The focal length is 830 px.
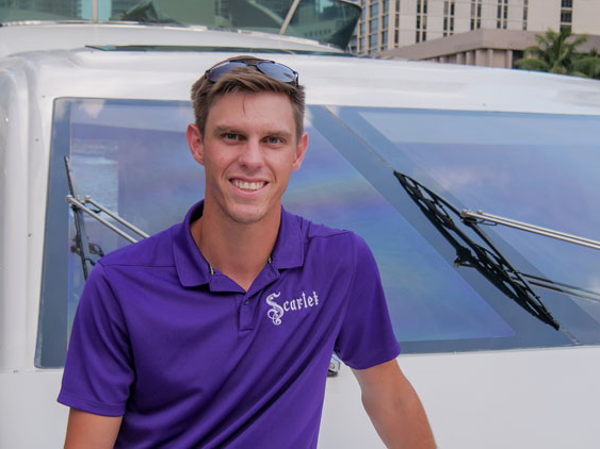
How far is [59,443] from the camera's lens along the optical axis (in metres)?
2.07

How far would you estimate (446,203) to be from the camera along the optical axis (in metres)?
2.80

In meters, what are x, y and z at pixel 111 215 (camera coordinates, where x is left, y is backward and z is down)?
(0.57, -2.48, -0.03)

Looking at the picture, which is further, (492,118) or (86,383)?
(492,118)

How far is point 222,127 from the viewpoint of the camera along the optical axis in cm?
161

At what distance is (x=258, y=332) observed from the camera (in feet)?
5.39

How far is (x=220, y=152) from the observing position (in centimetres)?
162

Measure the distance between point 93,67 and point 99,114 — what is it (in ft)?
0.69

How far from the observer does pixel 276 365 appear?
1.67 metres

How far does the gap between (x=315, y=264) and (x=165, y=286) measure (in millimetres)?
326

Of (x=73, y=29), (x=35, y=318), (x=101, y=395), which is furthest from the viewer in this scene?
(x=73, y=29)

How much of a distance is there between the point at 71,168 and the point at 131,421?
1157 mm

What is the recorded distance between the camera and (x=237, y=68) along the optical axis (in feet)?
5.29

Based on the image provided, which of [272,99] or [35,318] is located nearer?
[272,99]

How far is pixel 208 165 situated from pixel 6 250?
38.7 inches

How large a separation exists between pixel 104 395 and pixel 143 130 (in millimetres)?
1374

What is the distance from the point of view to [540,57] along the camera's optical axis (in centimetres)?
6404

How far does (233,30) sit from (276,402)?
11.3 ft

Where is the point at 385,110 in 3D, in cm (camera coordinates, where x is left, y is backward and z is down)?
(-31, -305, -42)

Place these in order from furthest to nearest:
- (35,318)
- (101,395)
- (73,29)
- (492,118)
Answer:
(73,29), (492,118), (35,318), (101,395)

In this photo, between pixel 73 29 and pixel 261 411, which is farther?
pixel 73 29

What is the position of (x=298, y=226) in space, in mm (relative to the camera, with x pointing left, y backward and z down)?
(2, -1813, 3)

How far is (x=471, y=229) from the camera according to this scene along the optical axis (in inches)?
108
